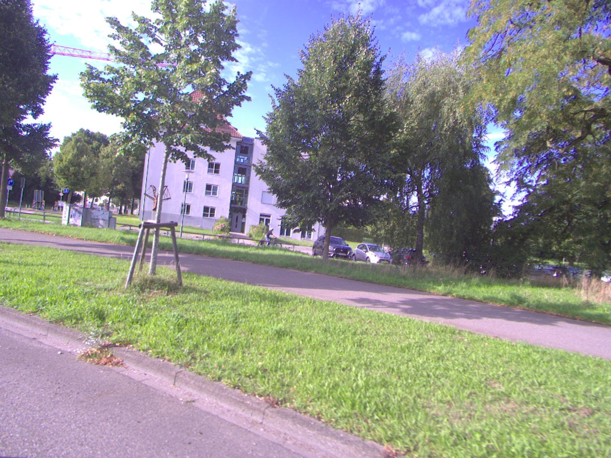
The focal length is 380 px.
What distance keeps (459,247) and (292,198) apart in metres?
9.96

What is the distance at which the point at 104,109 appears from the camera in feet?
21.0

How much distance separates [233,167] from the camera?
4798cm

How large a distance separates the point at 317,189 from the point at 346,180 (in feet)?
3.70

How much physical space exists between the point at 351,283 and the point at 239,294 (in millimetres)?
4575

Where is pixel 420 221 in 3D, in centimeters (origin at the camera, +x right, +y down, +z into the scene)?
(595, -39, 1964)

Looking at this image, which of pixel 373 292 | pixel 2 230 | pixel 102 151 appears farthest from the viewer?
pixel 102 151

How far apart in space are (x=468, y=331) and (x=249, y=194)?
144 feet

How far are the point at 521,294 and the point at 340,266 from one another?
5911mm

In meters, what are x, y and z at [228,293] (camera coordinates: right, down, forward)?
(-1.53, 1.22, 7.38)

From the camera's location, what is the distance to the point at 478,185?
705 inches

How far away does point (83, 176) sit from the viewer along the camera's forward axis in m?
53.8

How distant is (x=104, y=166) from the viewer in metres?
65.3

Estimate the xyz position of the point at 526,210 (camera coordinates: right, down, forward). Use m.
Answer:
(12.41, -1.01, 21.43)

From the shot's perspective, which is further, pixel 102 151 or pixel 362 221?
pixel 102 151

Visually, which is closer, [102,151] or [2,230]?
[2,230]

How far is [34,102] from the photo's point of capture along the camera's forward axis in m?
10.8

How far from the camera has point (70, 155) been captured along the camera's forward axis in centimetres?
5313

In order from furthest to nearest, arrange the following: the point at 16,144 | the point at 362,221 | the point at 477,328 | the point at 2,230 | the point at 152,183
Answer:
the point at 152,183 → the point at 16,144 → the point at 2,230 → the point at 362,221 → the point at 477,328

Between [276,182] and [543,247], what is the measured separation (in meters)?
15.9

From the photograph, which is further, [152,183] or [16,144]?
[152,183]

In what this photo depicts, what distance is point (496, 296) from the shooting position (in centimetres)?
1049

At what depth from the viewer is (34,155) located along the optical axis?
800 inches
